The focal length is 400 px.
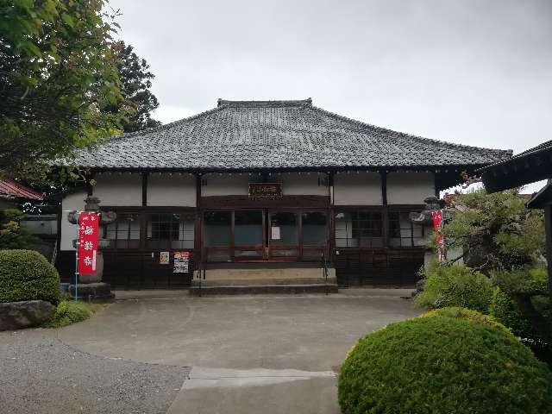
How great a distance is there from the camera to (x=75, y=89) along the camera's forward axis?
425 centimetres

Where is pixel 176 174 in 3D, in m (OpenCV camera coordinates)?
(-3.82, -1.24, 15.41)

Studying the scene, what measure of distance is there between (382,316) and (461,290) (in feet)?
14.2

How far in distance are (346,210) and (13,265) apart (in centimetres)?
1079

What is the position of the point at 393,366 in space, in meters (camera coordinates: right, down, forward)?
(0.98, 1.32, 3.33)

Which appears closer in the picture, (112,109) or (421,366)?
(421,366)

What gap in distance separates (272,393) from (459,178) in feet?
44.9

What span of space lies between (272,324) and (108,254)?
8.75 meters

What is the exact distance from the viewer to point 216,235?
1563 cm

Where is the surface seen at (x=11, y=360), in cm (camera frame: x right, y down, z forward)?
(-415, 242, 630)

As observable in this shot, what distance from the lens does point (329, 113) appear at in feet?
69.8

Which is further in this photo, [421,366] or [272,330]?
[272,330]

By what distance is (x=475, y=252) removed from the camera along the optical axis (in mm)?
5441

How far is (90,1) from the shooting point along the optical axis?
13.3 feet

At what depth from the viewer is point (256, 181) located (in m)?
15.6

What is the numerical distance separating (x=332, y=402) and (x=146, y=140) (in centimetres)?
1539

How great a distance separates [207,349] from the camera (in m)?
6.82

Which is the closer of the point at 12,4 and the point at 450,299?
the point at 12,4

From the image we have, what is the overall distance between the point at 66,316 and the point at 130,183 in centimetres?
706

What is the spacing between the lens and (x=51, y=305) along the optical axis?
9.11 m

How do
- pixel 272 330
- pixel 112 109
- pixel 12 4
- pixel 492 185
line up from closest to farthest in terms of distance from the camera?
pixel 12 4
pixel 492 185
pixel 272 330
pixel 112 109

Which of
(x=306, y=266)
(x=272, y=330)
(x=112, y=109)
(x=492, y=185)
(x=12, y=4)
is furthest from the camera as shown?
(x=112, y=109)

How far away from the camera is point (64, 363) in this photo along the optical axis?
20.2 feet
